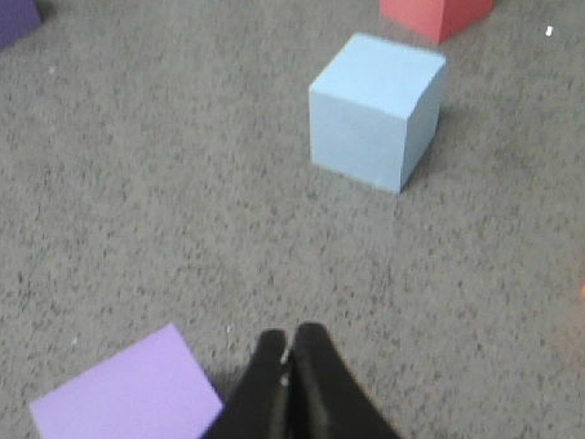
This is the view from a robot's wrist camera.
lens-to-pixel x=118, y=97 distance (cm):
45
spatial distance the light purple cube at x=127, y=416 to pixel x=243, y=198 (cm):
17
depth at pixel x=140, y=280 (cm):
35
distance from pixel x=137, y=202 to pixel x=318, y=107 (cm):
12
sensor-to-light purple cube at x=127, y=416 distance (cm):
24
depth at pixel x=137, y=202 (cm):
39
